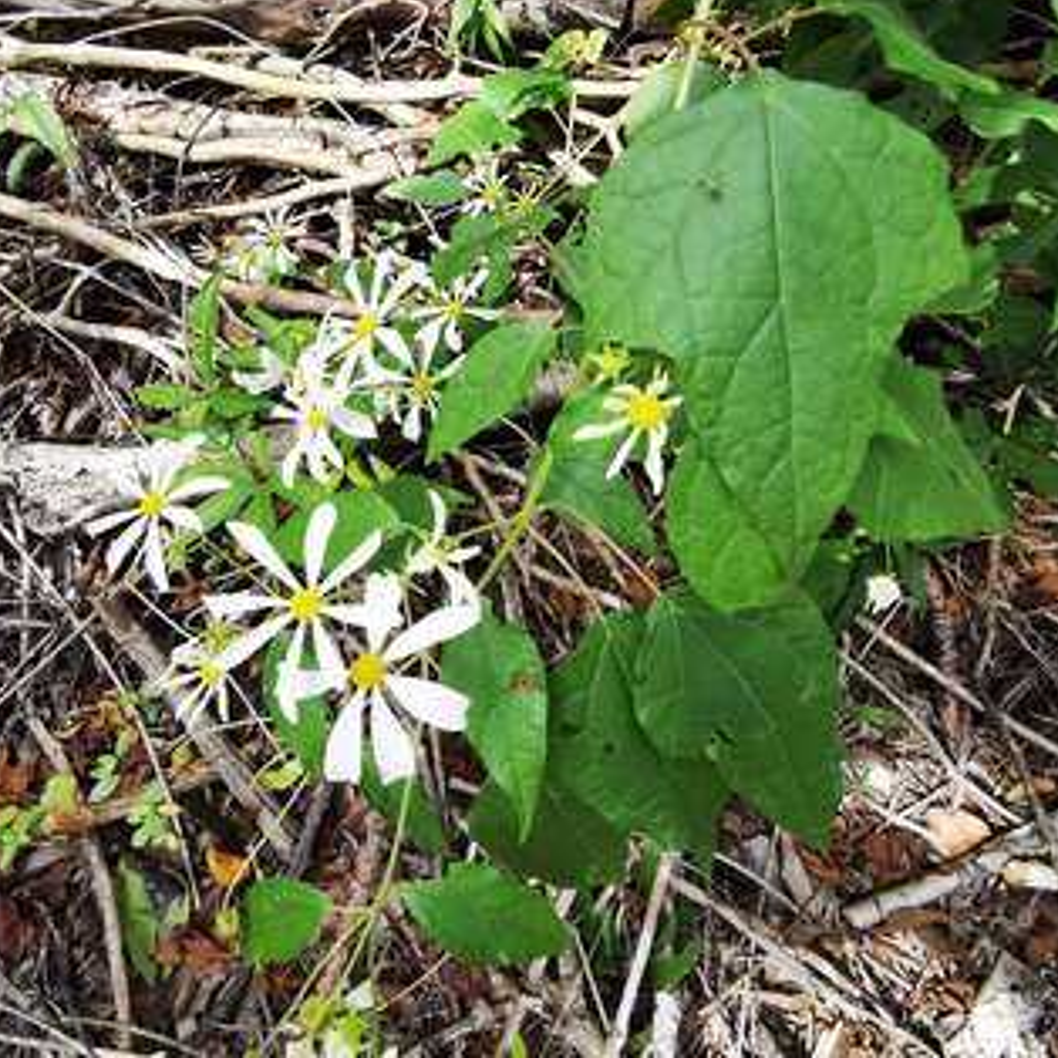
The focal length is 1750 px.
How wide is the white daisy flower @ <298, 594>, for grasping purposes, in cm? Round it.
roughly 4 cm

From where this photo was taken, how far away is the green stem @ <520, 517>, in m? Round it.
roughly 0.36 m

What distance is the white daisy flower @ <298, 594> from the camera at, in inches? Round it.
roughly 15 in

